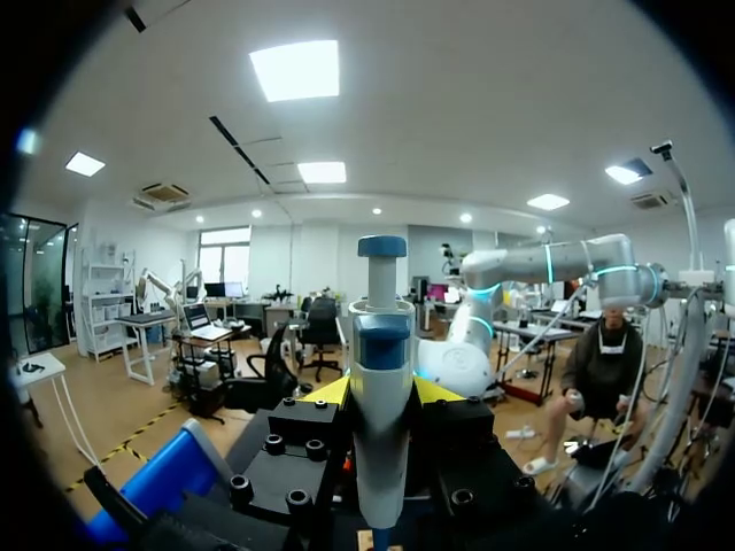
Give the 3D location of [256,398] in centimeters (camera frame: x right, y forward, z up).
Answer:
(-70.3, 116.2, -63.8)

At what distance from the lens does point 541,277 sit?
523mm

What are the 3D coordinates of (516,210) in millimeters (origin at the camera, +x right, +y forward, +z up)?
(2682, 4098, 1509)

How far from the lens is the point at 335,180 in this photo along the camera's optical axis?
10.309 ft

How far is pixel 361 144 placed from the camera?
2.28 m

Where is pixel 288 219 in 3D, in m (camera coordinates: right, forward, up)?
(-1.962, 4.876, 1.458)

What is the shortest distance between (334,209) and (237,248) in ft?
9.09

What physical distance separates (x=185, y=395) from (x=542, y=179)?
5076 millimetres

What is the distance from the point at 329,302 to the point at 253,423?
8.569ft

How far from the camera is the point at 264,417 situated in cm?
62.9

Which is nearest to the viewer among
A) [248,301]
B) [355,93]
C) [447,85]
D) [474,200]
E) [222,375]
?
[447,85]

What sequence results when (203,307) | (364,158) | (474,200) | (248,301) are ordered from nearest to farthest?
(203,307) → (364,158) → (474,200) → (248,301)

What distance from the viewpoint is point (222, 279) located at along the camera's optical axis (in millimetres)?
5073

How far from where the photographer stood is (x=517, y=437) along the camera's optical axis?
1.42 metres

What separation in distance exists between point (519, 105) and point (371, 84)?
121.4cm

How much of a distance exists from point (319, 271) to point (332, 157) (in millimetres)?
2927

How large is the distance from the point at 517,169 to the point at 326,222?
3.98 m

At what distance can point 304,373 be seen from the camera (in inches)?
112.67

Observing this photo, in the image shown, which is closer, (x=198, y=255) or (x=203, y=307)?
(x=203, y=307)

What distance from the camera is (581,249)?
449mm

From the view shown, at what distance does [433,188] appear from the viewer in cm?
356.0

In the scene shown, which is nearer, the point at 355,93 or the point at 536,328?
the point at 355,93

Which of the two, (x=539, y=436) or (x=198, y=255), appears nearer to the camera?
(x=539, y=436)
